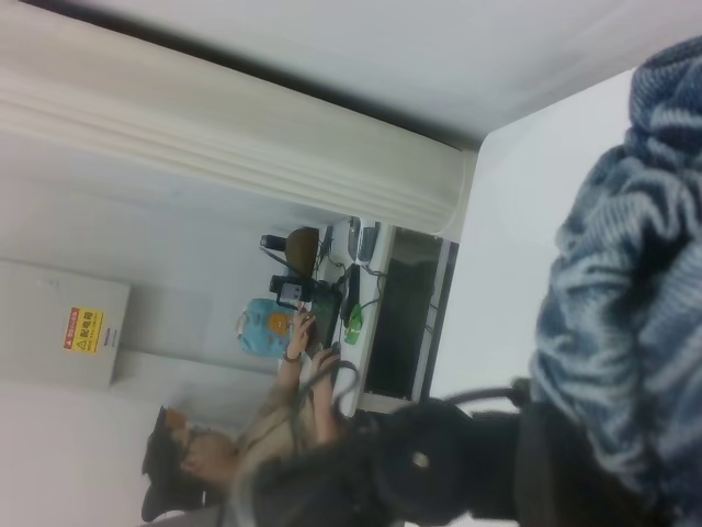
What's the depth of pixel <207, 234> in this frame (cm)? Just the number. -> 312.2
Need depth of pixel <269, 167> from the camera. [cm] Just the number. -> 98.6
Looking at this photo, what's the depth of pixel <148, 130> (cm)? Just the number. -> 94.6
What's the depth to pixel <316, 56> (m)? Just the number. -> 0.931
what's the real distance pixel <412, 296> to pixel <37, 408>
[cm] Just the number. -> 194.1
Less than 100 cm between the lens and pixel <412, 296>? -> No.
